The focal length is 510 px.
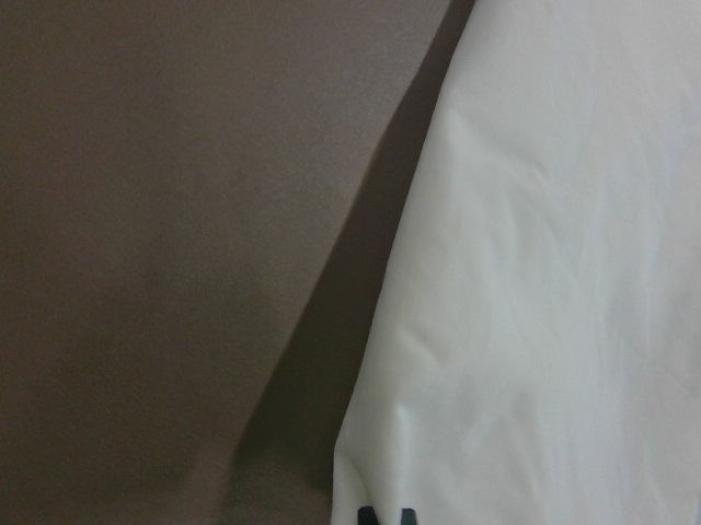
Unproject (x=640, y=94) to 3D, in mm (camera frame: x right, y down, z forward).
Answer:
(161, -95, 282)

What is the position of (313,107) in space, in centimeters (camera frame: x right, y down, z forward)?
(-1.2, -5.2, 16.8)

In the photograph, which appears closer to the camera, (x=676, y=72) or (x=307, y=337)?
(x=307, y=337)

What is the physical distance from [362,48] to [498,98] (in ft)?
0.221

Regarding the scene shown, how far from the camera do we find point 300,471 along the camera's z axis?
0.529 feet

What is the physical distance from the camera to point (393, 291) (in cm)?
17.9

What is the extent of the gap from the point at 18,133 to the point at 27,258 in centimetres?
3.0

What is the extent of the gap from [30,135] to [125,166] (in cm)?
2.2

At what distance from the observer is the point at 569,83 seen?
0.242 metres

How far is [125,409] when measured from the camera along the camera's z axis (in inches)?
5.24

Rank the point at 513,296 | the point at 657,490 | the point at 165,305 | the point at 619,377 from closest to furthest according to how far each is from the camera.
1. the point at 165,305
2. the point at 513,296
3. the point at 619,377
4. the point at 657,490

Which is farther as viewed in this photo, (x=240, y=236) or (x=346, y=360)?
(x=346, y=360)

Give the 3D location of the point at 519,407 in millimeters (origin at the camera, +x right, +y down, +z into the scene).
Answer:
(70, 59, 213)

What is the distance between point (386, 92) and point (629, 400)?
0.680 feet

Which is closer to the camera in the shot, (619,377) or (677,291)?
(619,377)

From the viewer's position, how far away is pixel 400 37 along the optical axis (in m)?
0.190

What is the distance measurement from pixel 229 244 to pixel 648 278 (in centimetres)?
24.3

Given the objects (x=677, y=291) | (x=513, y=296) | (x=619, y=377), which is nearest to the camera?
(x=513, y=296)

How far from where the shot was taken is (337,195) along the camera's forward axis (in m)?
0.172

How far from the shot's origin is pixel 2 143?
0.393 ft

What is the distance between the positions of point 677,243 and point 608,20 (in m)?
0.137

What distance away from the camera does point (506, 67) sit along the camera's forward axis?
0.710 feet

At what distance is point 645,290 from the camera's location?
0.282m
